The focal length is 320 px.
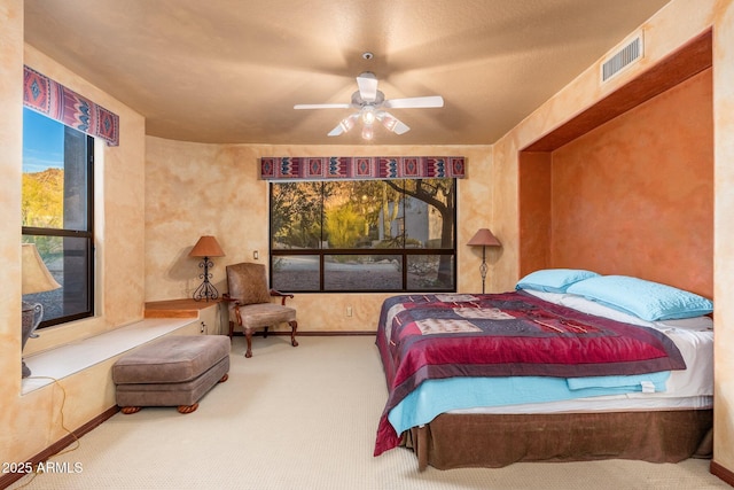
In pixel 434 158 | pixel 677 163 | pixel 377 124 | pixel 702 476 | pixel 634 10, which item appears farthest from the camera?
pixel 434 158

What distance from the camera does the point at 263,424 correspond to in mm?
2254

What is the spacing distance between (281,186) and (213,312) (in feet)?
6.53

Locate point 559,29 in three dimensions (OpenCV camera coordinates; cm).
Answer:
(129, -144, 217)

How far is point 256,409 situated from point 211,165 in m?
3.36

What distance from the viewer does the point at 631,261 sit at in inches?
110

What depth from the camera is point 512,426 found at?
178cm

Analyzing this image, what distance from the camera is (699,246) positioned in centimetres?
221

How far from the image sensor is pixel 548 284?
3.06m

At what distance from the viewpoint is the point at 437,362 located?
1788 millimetres

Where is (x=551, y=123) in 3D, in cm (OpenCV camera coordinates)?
(183, -121, 323)

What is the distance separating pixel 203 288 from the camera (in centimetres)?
439

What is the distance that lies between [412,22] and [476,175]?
289 centimetres

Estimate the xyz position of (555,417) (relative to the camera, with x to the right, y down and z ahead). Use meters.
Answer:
(1.05, 0.96, 1.80)

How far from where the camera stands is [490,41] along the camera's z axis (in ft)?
7.49

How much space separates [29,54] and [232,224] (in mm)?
2517

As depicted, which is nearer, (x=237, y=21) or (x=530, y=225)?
(x=237, y=21)

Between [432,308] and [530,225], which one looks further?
[530,225]

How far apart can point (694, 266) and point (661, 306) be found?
1.77ft

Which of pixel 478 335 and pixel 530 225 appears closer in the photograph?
pixel 478 335

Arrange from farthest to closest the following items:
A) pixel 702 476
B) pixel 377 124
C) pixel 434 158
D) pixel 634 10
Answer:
pixel 434 158
pixel 377 124
pixel 634 10
pixel 702 476

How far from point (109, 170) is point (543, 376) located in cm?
400

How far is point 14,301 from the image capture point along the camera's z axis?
1760 millimetres
